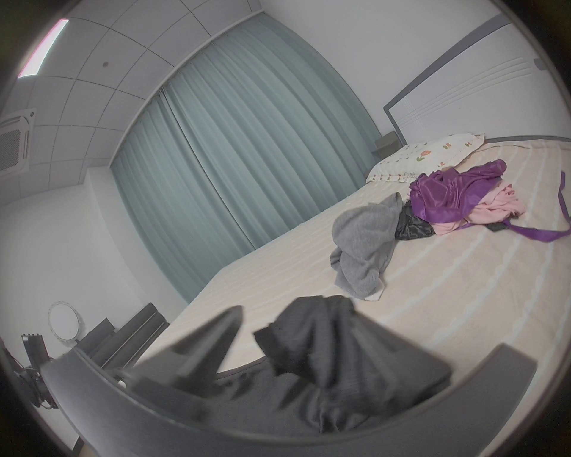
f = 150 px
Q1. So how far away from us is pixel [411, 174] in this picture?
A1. Pixel [411, 174] sits about 0.5 metres away.

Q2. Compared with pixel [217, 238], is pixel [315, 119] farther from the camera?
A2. nope

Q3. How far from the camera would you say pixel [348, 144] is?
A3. Somewhere near 1.3 metres.

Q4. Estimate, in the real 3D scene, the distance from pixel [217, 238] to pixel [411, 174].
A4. Approximately 1.8 metres.

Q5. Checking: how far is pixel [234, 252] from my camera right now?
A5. The camera is 1.7 metres from pixel [234, 252].

